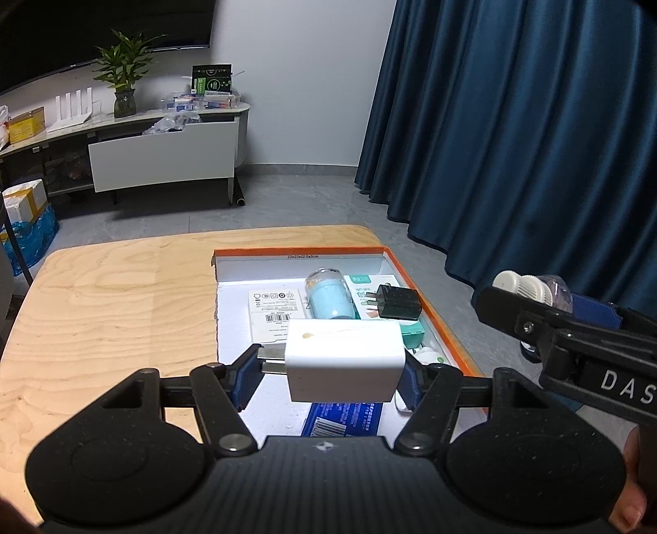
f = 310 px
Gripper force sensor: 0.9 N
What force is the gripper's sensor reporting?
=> The gripper force sensor reports 0.9 N.
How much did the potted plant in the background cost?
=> Can't tell from a photo
Q: distance between the light wooden table at [103, 308] and the white charger block at [345, 360]?
=> About 28.7cm
The light wooden table at [103, 308] — depth?
=> About 25.5cm
Along the viewing direction, how far away is the white charger block at [345, 360]?
=> About 10.9cm
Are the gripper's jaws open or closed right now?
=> Partly open, around a white block
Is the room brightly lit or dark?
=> Brightly lit
